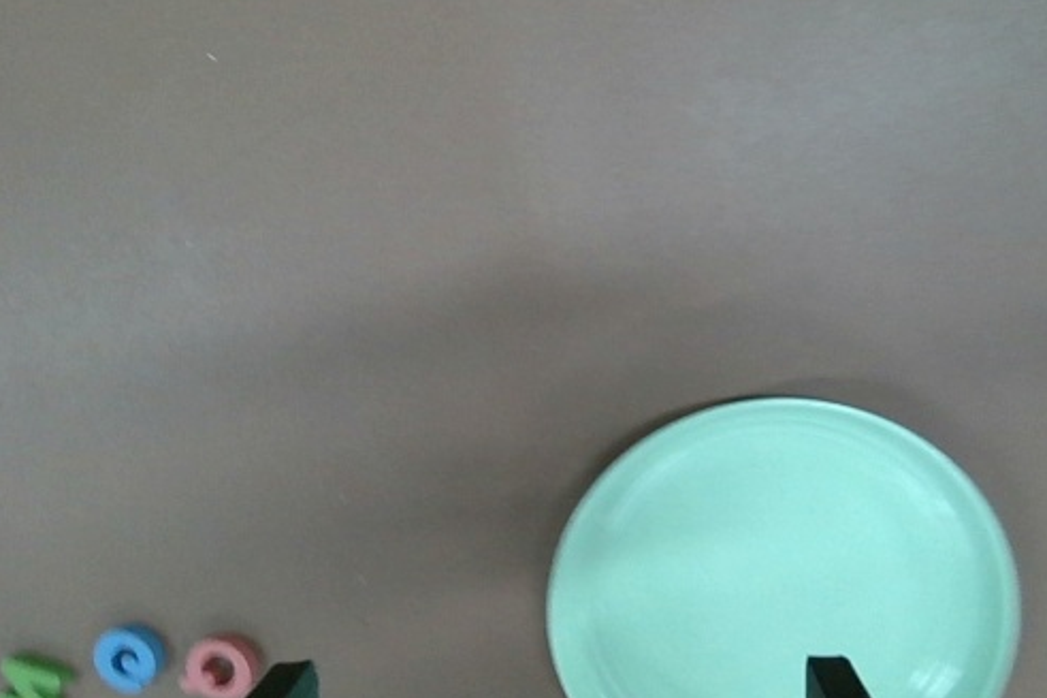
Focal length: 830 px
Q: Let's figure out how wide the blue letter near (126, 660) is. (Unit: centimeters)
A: Roughly 3.5 cm.
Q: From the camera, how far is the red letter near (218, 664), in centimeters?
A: Roughly 40.8 cm.
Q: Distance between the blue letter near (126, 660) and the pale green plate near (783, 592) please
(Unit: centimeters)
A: Roughly 32.3 cm.
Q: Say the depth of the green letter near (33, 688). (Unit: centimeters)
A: Roughly 41.0 cm.
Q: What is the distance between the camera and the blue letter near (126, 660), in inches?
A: Roughly 15.9 in.
